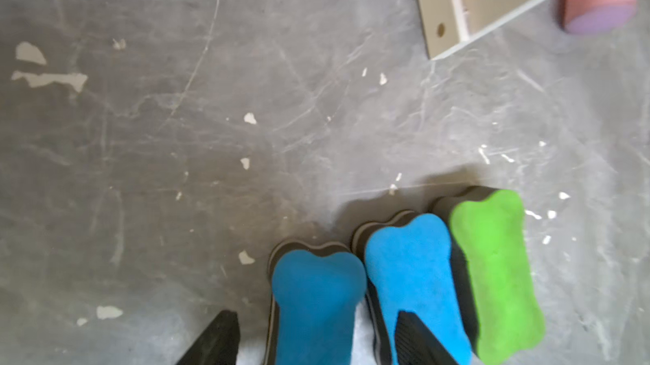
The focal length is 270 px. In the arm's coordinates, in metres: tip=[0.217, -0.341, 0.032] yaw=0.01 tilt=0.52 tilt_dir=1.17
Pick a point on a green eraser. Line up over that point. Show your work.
Green eraser: at (495, 270)
Spot straight below the gripper: (307, 315)
Gap right in the image ≈ 0.084 m
Gap up in the image ≈ 0.010 m
Image right, in the arm's axes = (cos(yaw), sin(yaw)) = (cos(0.01), sin(0.01)) = (1.000, 0.010)
Image up, in the arm's axes = (-sin(yaw), cos(yaw)) = (-0.010, 1.000)
Move = gap right × image right + gap up × image up = 0.084 × (1.000, 0.010) + 0.010 × (-0.010, 1.000) = (0.084, 0.011) m
New position = tip + move = (0.217, -0.341) + (0.084, 0.011) = (0.301, -0.330) m
Length of the move = √(0.084² + 0.011²) = 0.085 m
Lined up already (within 0.02 m)? 0.085 ≥ 0.02, so no
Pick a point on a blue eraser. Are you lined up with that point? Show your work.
Blue eraser: at (317, 274)
Spot straight below the gripper: (307, 315)
Gap right in the image ≈ 0.004 m
Gap up in the image ≈ 0.014 m
Image right, in the arm's axes = (cos(yaw), sin(yaw)) = (cos(0.01), sin(0.01)) = (1.000, 0.010)
Image up, in the arm's axes = (-sin(yaw), cos(yaw)) = (-0.010, 1.000)
Move = gap right × image right + gap up × image up = 0.004 × (1.000, 0.010) + 0.014 × (-0.010, 1.000) = (0.004, 0.014) m
New position = tip + move = (0.217, -0.341) + (0.004, 0.014) = (0.221, -0.327) m
Length of the move = √(0.004² + 0.014²) = 0.015 m
Lined up (within 0.02 m)? 0.015 < 0.02, so yes
